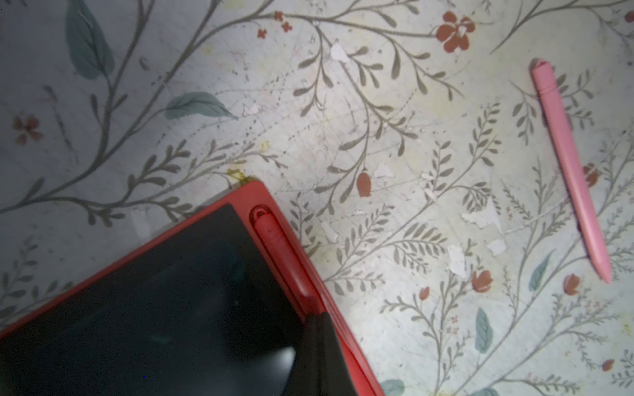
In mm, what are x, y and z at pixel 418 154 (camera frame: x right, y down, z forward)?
(48, -19, 104)

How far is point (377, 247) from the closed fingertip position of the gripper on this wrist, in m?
0.041

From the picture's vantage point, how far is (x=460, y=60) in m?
0.104

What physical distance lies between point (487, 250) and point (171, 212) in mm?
150

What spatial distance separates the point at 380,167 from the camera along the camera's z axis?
102 mm

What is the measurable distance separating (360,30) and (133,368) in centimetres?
16.3

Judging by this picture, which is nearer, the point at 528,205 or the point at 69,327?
the point at 69,327

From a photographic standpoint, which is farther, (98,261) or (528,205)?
(528,205)

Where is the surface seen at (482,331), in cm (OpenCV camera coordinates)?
(8.7, 6.6, 11.6)

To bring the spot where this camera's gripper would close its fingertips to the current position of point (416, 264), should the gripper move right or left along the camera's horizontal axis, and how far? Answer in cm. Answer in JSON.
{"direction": "right", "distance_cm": 4.9}

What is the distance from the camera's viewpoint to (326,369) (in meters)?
0.065

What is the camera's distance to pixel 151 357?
0.299 feet

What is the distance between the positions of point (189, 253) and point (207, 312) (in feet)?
0.080

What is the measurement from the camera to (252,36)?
9.1 centimetres

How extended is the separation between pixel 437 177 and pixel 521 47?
0.073m

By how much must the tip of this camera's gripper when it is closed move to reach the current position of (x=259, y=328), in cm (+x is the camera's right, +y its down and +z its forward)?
(-2.5, 0.2, 0.1)

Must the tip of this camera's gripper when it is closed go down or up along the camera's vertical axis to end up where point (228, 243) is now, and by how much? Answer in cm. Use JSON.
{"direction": "up", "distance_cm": 3.3}

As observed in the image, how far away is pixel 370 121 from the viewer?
100 mm

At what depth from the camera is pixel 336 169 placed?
10.0 cm

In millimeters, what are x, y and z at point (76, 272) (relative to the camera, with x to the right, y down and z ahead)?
(-95, 28, 88)

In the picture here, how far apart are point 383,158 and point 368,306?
0.066 m

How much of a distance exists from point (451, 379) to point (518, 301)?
53 millimetres

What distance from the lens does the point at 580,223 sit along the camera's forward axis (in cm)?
11.8

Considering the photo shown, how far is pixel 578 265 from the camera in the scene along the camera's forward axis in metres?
0.122

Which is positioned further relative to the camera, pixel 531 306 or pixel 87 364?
pixel 531 306
